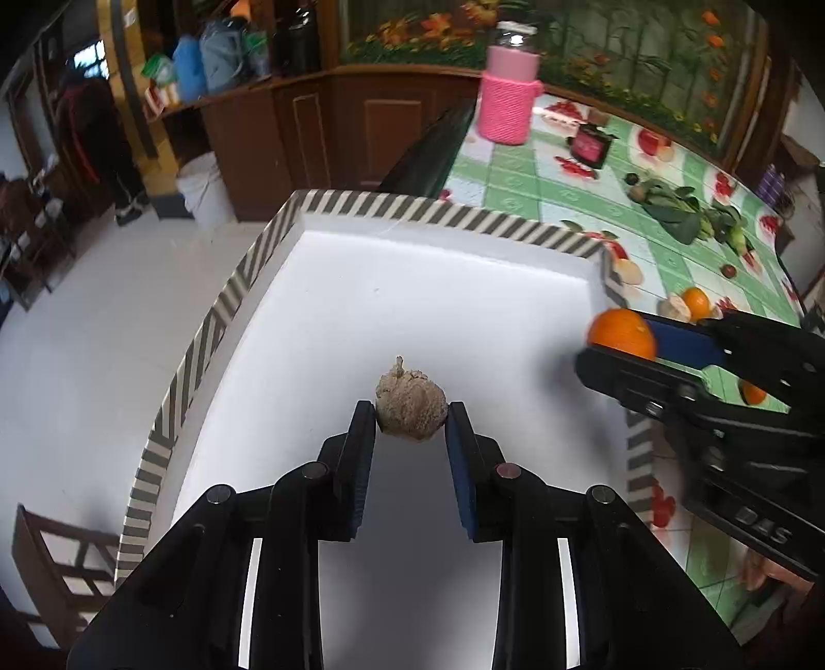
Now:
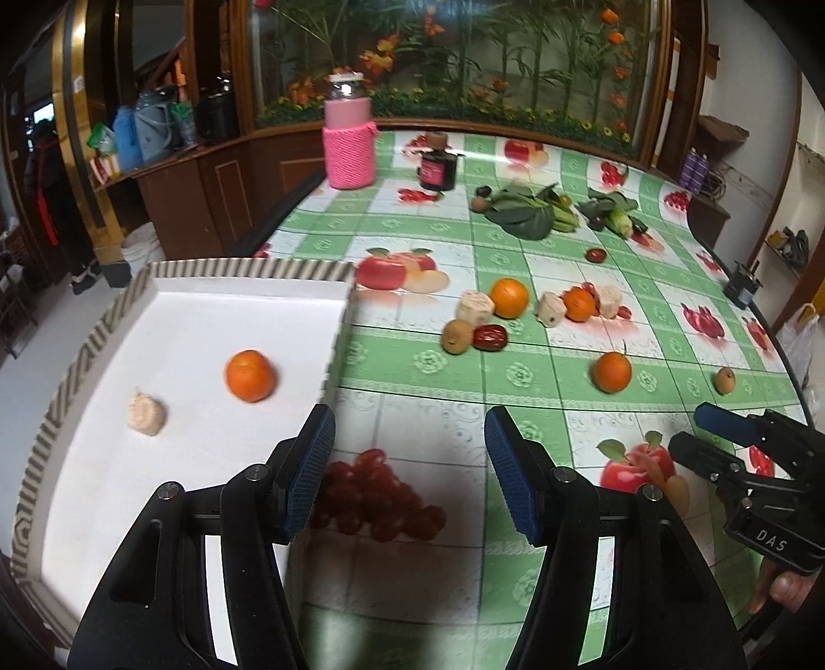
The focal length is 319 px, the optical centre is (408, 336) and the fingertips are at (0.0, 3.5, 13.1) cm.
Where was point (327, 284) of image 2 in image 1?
[567, 257]
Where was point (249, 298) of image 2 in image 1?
[461, 255]
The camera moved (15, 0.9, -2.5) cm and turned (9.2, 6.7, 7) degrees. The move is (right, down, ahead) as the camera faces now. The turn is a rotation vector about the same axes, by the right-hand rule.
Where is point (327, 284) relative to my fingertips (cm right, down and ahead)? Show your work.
Match in image 1: (567, 257)
Lens distortion: too large to triangulate
Depth by eye ≈ 25.5 cm
Right of the camera ≈ -6.7 cm
Down from the camera ≈ -4.4 cm
From the fingertips = (right, down, depth) - fingertips = (-6.7, -4.4, 25.5) - (0.0, 3.5, 13.1) = (-6.7, -7.9, 12.4) cm
Is that point where the fingertips would close? no
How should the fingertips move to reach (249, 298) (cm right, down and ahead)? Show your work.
Match in image 1: (461, 255)
Lens distortion: too large to triangulate
Depth by eye ≈ 25.7 cm
Right of the camera ≈ -14.1 cm
Down from the camera ≈ -3.4 cm
From the fingertips = (right, down, depth) - fingertips = (-14.1, -3.4, 25.7) - (0.0, 3.5, 13.1) = (-14.1, -6.9, 12.6) cm
Is that point where the fingertips would close? no
